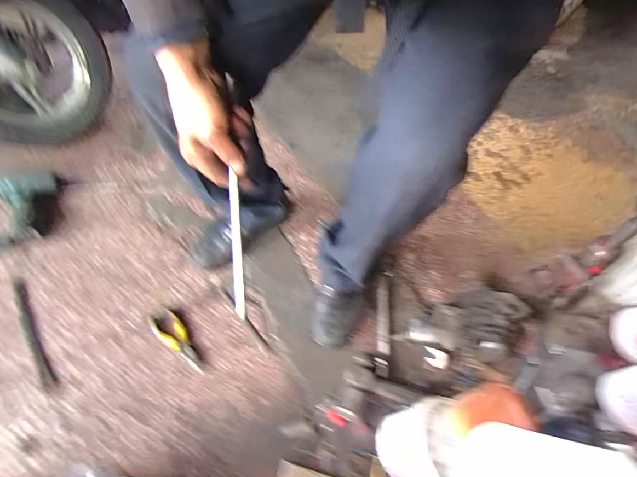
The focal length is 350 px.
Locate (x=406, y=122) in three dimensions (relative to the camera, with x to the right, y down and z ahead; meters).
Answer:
(0.094, -0.124, 0.372)

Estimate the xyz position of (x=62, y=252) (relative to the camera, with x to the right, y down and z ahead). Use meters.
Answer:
(-0.584, 0.033, 0.790)

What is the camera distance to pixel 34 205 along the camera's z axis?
0.854 metres

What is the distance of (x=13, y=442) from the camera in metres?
0.565

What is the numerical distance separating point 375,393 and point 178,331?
1.282 ft

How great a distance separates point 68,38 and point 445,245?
3.786ft

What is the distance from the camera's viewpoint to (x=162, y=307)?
0.727m

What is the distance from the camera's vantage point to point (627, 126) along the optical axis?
133.2cm

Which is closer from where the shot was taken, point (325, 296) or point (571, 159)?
point (325, 296)

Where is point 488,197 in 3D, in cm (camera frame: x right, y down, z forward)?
(49.2, -11.8, 100.5)

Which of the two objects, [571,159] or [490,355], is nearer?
[490,355]

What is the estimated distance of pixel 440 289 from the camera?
79.8 centimetres

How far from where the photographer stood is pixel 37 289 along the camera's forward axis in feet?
2.404

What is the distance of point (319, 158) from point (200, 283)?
0.574m

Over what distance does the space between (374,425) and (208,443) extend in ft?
0.914

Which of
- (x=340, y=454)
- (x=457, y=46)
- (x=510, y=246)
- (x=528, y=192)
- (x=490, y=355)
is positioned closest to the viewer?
(x=457, y=46)

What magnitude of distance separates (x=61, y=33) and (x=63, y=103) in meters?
0.181

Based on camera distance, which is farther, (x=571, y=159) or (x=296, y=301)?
(x=571, y=159)

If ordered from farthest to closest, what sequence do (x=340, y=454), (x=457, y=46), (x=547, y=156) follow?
(x=547, y=156) → (x=340, y=454) → (x=457, y=46)

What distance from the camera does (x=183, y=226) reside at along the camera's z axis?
2.830ft

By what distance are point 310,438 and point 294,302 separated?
275mm

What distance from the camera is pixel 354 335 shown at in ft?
2.278

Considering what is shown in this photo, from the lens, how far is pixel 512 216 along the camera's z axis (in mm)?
977
